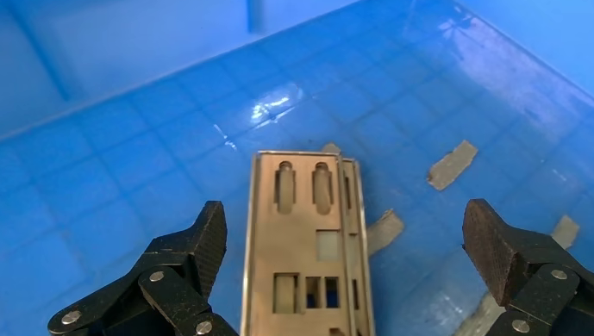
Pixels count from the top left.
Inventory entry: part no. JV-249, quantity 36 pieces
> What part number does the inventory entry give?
JV-249
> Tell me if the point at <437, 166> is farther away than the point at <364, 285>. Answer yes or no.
Yes.
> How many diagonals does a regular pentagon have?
A regular pentagon has five diagonals.
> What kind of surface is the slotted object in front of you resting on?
It is resting on the shiny blue floor of what looks like a bin, marked with a grid pattern.
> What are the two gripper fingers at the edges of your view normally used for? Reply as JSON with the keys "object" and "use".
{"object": "gripper fingers", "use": "grasping and holding objects"}
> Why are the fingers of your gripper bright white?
They aren't white; the gripper fingers in view are black.
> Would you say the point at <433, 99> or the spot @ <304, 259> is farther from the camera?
The point at <433, 99>.
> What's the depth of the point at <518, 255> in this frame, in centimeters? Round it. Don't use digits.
Eleven centimetres.
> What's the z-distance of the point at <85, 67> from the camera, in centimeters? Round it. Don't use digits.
Twenty-three centimetres.
